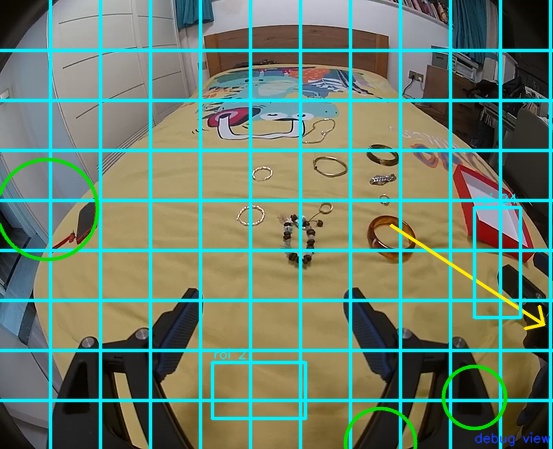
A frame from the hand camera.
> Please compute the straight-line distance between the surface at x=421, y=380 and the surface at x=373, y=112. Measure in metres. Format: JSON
{"estimate_m": 0.828}
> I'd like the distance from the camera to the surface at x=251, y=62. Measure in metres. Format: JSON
{"estimate_m": 1.334}
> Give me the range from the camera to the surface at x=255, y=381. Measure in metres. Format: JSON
{"estimate_m": 0.169}
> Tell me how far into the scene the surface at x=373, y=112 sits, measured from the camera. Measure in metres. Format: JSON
{"estimate_m": 0.648}
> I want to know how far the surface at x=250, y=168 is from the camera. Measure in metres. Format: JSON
{"estimate_m": 0.402}
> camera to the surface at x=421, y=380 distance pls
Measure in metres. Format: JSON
{"estimate_m": 0.139}
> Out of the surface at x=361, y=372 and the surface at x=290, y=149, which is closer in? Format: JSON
{"estimate": "surface at x=361, y=372"}
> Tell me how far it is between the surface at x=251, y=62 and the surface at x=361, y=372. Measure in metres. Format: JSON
{"estimate_m": 1.960}
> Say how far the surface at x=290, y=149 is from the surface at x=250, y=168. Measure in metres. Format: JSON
{"estimate_m": 0.103}
